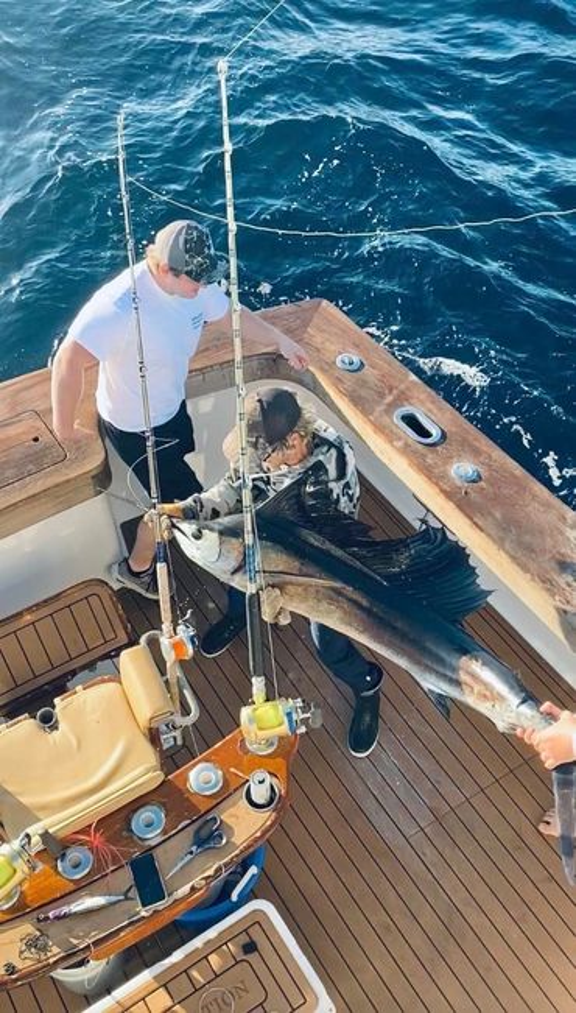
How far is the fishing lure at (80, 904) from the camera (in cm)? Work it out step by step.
Edges: (36, 918), (134, 892)
Actual span ≈ 35.0 cm
Span in the image = √((134 - 36)² + (918 - 892)²) = 101 px
Focal length ≈ 830 px
Depth = focal length × actual span / span in the image = 830 × 35.0 / 101 = 287.6 cm
